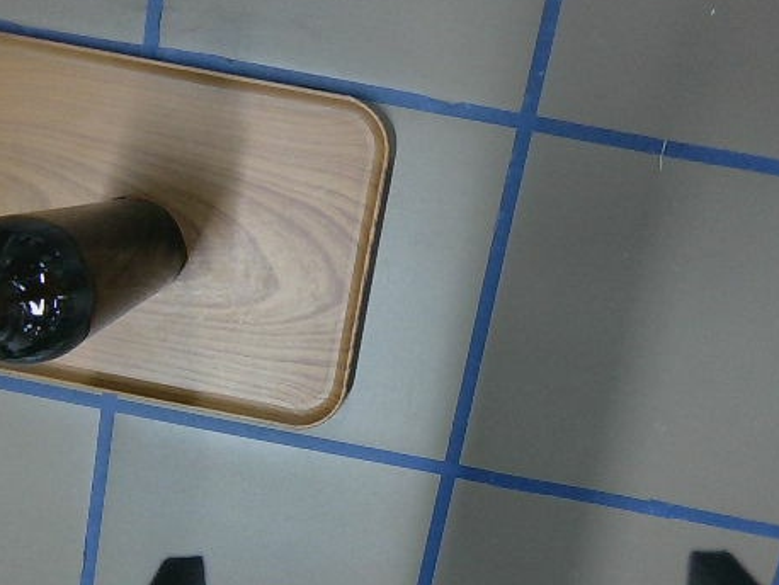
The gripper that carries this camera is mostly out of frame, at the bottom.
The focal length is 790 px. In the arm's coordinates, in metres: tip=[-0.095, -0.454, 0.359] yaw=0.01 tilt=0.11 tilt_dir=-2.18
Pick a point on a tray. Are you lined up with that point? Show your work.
Tray: pixel (271, 172)
Going straight down, the gripper lands at: (433, 271)
Gap right in the picture ≈ -0.105 m
Gap up in the picture ≈ 0.065 m
Picture right, in the arm's axes = (cos(yaw), sin(yaw)) = (cos(0.01), sin(0.01)) = (1.000, 0.010)
Picture up, in the arm's axes = (-sin(yaw), cos(yaw)) = (-0.010, 1.000)
Move = gap right × picture right + gap up × picture up = -0.105 × (1.000, 0.010) + 0.065 × (-0.010, 1.000) = (-0.106, 0.064) m
Target = tip + move = (-0.095, -0.454) + (-0.106, 0.064) = (-0.201, -0.390) m
Length of the move = √((-0.106)² + 0.064²) = 0.124 m
Lined up (within 0.02 m)? 0.124 ≥ 0.02, so no
